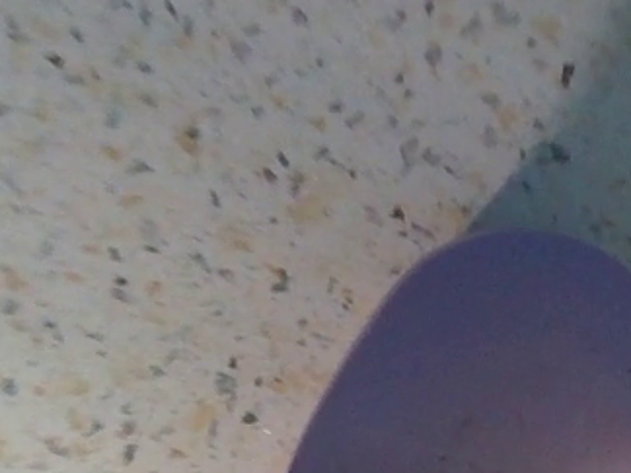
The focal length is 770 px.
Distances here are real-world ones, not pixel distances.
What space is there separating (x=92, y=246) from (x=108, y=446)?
31mm

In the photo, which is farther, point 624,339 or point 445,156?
point 445,156

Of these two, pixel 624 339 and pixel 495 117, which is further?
pixel 495 117

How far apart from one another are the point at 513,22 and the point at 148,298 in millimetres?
68

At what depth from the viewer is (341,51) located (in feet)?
0.380

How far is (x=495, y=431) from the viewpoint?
93 millimetres

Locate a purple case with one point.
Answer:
(480, 452)

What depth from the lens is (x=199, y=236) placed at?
0.118 m

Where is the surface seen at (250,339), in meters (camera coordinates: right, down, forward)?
(-0.010, 0.016, 0.117)

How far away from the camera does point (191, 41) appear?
11.9 centimetres

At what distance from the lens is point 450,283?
94mm

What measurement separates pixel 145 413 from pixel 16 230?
0.034 metres

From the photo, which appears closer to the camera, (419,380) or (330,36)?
(419,380)

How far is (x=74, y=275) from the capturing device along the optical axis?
120mm

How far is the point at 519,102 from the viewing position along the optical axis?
0.370ft

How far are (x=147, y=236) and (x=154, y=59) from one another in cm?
2.6

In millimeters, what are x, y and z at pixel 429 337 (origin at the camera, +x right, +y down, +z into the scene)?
(14, 13, 93)

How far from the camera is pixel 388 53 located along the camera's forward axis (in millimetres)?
115
